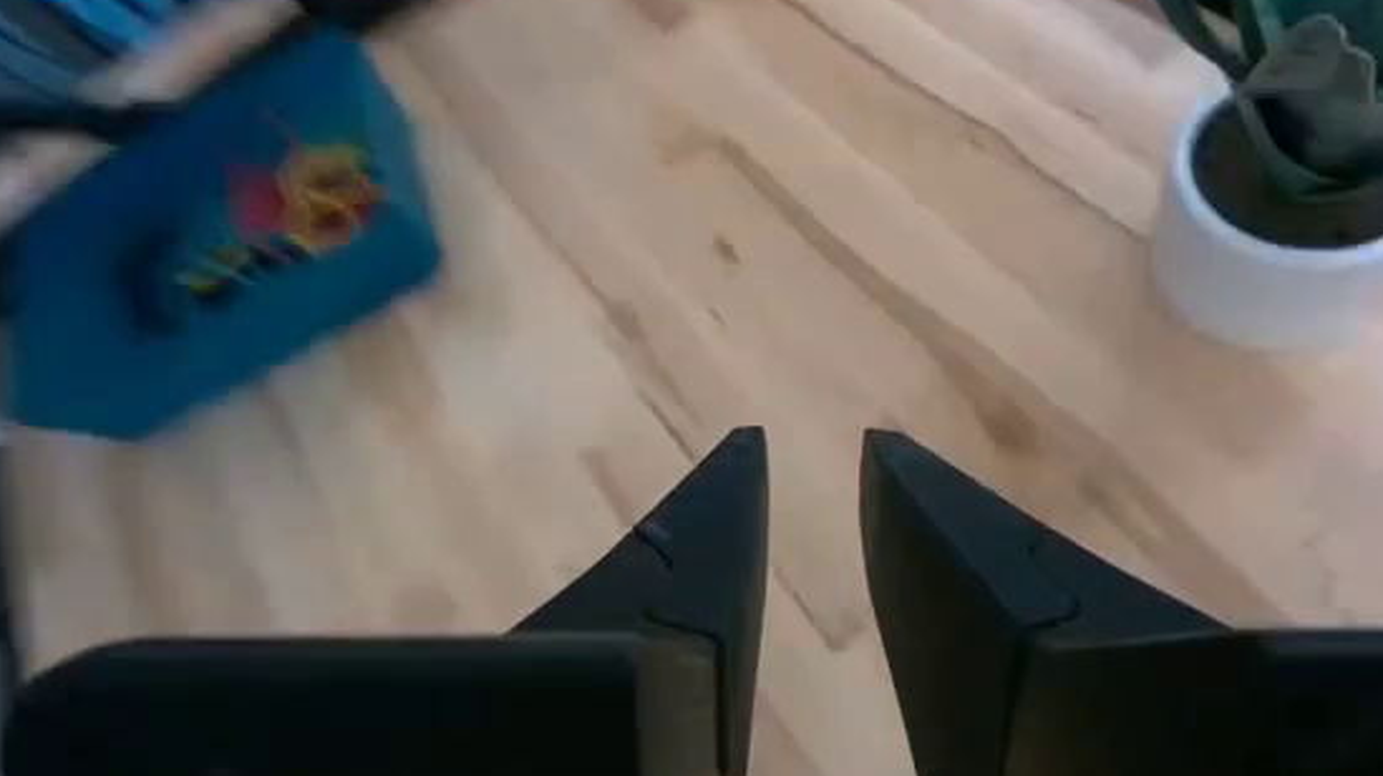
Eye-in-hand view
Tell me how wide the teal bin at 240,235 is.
For the teal bin at 240,235, the width is 274 millimetres.
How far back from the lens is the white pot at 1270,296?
From where the picture was taken, the white pot at 1270,296 is about 307 millimetres away.
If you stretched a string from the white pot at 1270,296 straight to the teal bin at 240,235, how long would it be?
Measured in 3D, the distance from the white pot at 1270,296 to the teal bin at 240,235 is 593 millimetres.
